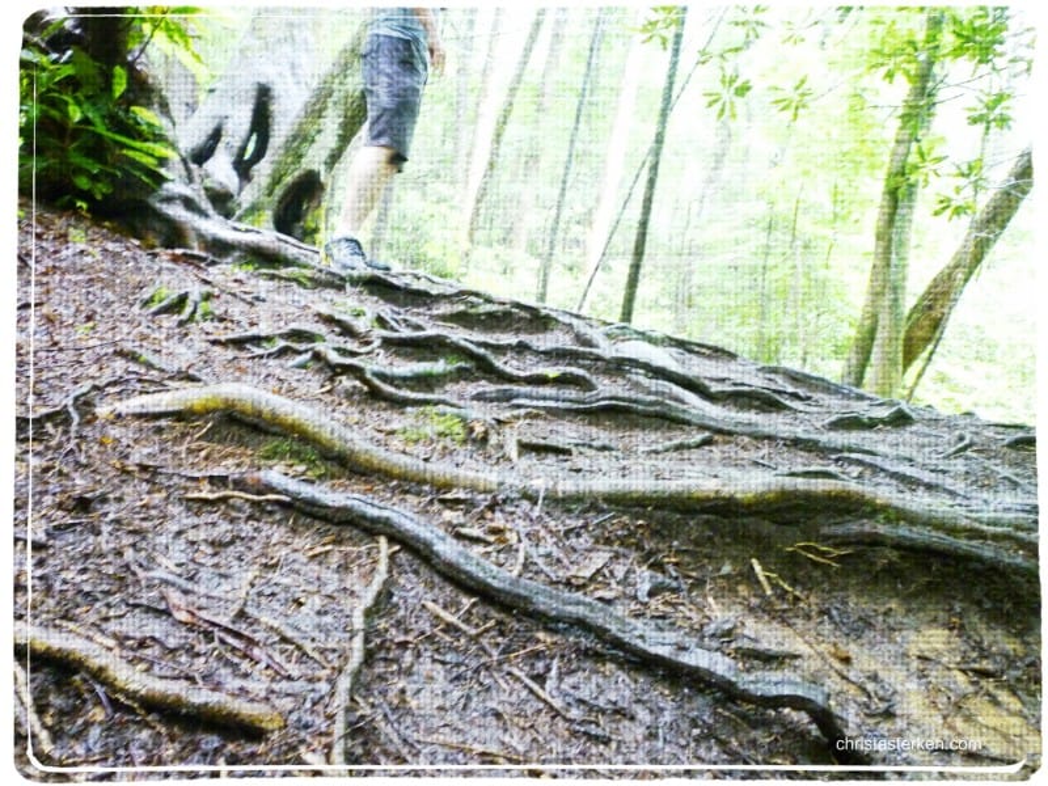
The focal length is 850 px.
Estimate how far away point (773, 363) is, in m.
3.098
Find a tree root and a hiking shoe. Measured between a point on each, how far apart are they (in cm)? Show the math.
Tree root: at (611, 494), depth ≈ 295.8 cm
Hiking shoe: at (350, 256), depth ≈ 321.7 cm
Gap in the image plane ≈ 129.3 cm
Depth gap = 321.7 − 295.8 = 25.9 cm
Straight-line distance = √(gap in the image plane² + depth gap²) = √(129.3² + 25.9²) = 131.9 cm
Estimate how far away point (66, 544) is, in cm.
283.1
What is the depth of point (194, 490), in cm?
288.6
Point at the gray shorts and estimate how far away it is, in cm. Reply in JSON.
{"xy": [393, 92], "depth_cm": 319.0}
